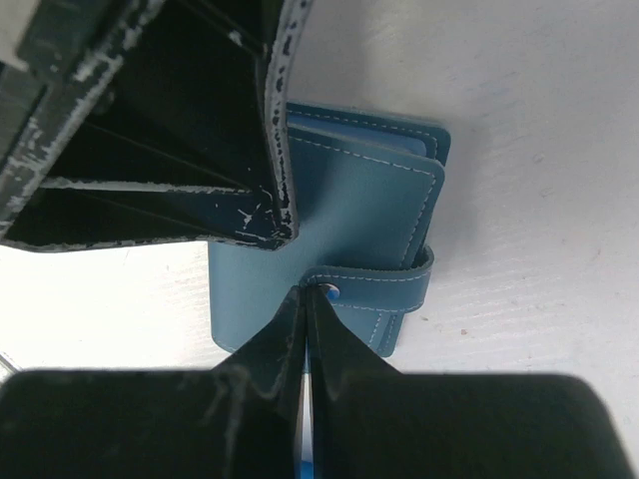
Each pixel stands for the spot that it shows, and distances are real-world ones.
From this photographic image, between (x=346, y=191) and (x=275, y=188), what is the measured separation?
3.2 cm

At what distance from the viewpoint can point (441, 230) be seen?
15.1 centimetres

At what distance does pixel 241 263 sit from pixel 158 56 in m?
0.092

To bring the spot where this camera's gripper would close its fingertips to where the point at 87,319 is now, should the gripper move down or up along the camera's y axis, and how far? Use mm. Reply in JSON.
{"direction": "down", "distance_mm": 24}

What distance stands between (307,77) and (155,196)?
0.200 ft

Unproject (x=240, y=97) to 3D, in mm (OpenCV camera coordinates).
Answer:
(-14, -25, 77)

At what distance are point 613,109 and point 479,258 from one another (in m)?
0.060

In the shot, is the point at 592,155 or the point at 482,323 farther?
the point at 482,323

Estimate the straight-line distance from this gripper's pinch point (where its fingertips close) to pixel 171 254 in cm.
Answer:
7.2

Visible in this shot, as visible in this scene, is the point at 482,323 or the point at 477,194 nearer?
the point at 477,194

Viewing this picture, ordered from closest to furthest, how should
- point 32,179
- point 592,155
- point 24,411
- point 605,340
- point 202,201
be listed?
1. point 24,411
2. point 32,179
3. point 202,201
4. point 592,155
5. point 605,340

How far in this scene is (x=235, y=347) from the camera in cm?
17.7

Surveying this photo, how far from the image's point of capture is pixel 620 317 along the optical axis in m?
0.155

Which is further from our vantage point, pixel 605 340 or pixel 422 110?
pixel 605 340

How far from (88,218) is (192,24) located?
5.0 centimetres

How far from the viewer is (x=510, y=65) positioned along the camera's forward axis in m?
0.119

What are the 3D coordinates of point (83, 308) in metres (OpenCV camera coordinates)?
(-0.124, 0.036, 0.222)

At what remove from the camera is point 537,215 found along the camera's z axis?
0.462 ft

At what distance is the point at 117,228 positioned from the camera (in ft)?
0.319

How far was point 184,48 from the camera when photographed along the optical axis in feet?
0.221

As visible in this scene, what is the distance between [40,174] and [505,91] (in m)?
0.116

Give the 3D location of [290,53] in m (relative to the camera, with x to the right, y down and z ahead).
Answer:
(-0.004, -0.027, 0.064)

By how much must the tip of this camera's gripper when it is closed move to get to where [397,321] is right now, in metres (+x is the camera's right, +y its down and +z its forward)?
(0.035, 0.013, 0.018)

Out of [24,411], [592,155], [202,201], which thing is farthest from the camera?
[592,155]

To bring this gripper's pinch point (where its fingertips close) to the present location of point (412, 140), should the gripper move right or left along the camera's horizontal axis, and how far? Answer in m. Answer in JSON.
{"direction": "right", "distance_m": 0.033}

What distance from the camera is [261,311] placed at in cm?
16.1

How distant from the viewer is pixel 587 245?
143 millimetres
